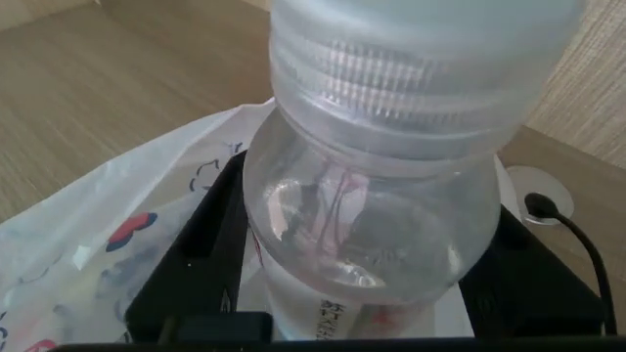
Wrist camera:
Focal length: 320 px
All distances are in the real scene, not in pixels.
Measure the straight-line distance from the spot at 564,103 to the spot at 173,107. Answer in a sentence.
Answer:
The spot at 564,103 and the spot at 173,107 sit about 35.9 centimeters from each other.
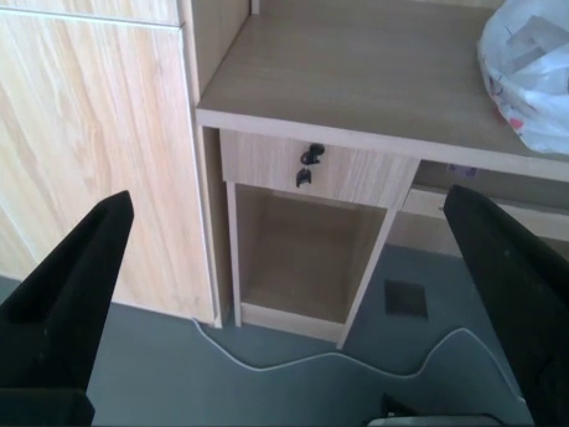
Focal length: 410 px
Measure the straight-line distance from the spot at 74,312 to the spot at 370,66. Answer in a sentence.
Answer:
The spot at 74,312 and the spot at 370,66 sit about 66.6 centimeters from each other.
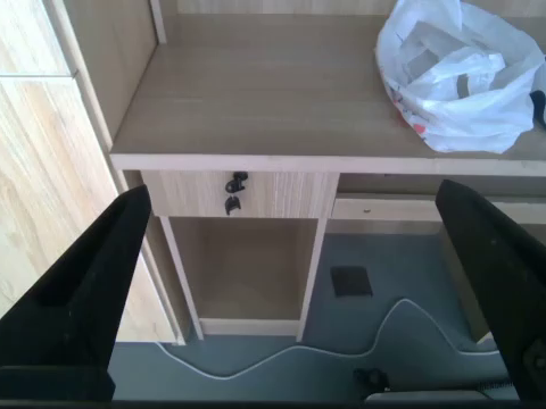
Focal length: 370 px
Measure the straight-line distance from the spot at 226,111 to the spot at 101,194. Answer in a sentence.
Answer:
The spot at 226,111 and the spot at 101,194 sit about 22.8 centimeters from each other.
